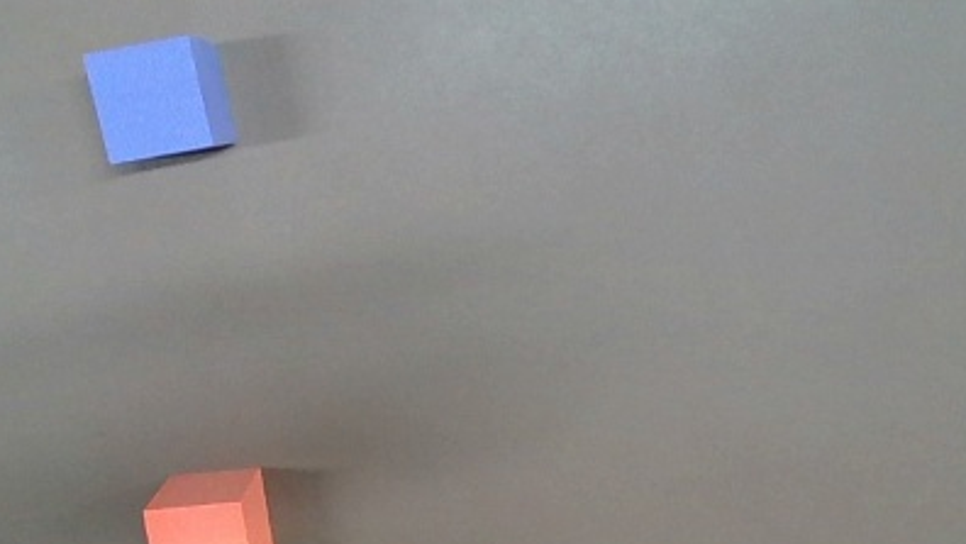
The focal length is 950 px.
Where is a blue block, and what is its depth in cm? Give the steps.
Pixel: (159, 91)
Edge pixels: (95, 111), (225, 87)
Size in the image = √((225 - 95)² + (111 - 87)²) = 132 px
Actual size ≈ 7.3 cm
Distance from the camera = focal length × actual size / size in the image = 950 × 7.3 / 132 = 52.5 cm
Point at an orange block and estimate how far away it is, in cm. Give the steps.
Pixel: (208, 523)
Edge pixels: (151, 538), (270, 529)
Size in the image = √((270 - 151)² + (538 - 529)²) = 119 px
Actual size ≈ 7.4 cm
Distance from the camera = focal length × actual size / size in the image = 950 × 7.4 / 119 = 59.1 cm
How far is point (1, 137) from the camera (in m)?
0.58
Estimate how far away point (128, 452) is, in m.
0.63
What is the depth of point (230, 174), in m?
0.58
